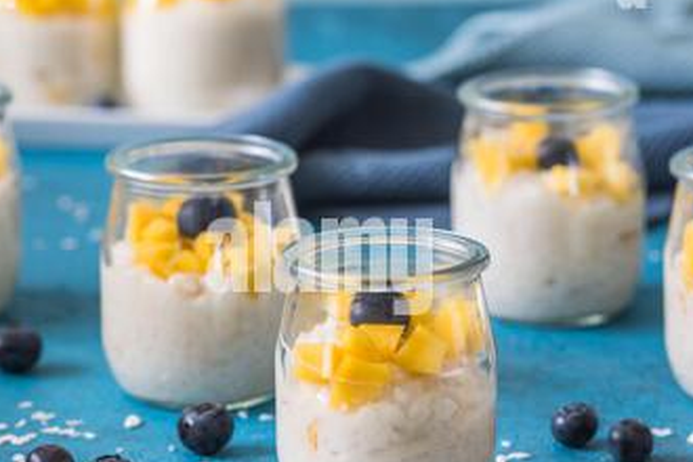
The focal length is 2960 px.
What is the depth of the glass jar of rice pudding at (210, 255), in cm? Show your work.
Endpoints: (194, 137), (194, 405)
Real size: about 8.5 cm
Size in the image = 405 - 137 = 268 px
Distance = focal length * real size / size in the image = 2960 * 8.5 / 268 = 93.9 cm
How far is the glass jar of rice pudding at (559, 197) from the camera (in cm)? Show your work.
Endpoints: (548, 70), (548, 325)
Real size: about 8.7 cm
Size in the image = 325 - 70 = 255 px
Distance = focal length * real size / size in the image = 2960 * 8.7 / 255 = 101.0 cm
